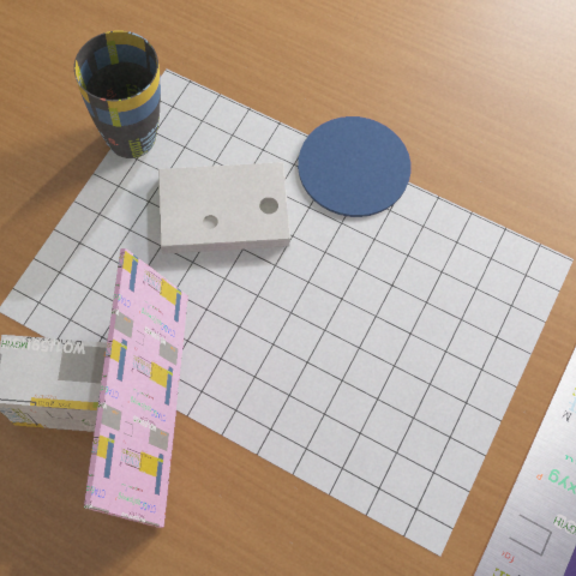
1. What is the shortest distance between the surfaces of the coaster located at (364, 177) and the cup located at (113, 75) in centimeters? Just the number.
11.5
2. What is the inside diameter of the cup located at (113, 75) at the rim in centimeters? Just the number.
5.9
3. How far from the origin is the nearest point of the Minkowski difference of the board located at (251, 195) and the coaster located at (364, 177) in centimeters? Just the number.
1.3
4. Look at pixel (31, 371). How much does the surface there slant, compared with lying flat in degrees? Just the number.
0
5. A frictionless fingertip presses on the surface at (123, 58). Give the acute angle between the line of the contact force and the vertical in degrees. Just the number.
86
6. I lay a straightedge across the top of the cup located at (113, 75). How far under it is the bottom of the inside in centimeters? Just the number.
9.4
